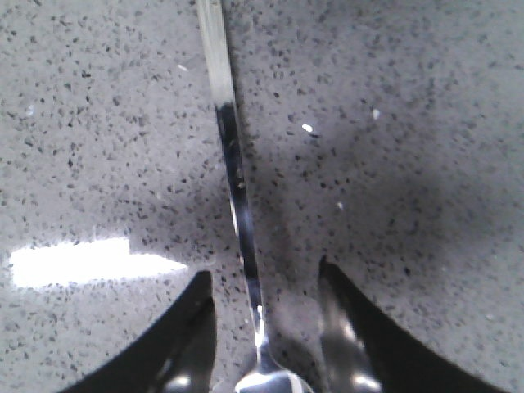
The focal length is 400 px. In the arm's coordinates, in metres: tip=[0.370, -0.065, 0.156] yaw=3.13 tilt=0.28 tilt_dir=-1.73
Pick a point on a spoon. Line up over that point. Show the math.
Spoon: pixel (268, 377)
Where the gripper would land: (264, 260)
Gap right in the picture ≈ 0.001 m
Gap up in the picture ≈ -0.048 m
Picture right, in the arm's axes = (cos(yaw), sin(yaw)) = (cos(3.13), sin(3.13)) = (-1.000, 0.012)
Picture up, in the arm's axes = (-sin(yaw), cos(yaw)) = (-0.012, -1.000)
Move = gap right × picture right + gap up × picture up = 0.001 × (-1.000, 0.012) + (-0.048) × (-0.012, -1.000) = (0.000, 0.048) m
Goal = tip + move = (0.370, -0.065) + (0.000, 0.048) = (0.370, -0.017) m
Distance to move = √(0.000² + 0.048²) = 0.048 m
Lined up already (within 0.02 m)? 0.048 ≥ 0.02, so no
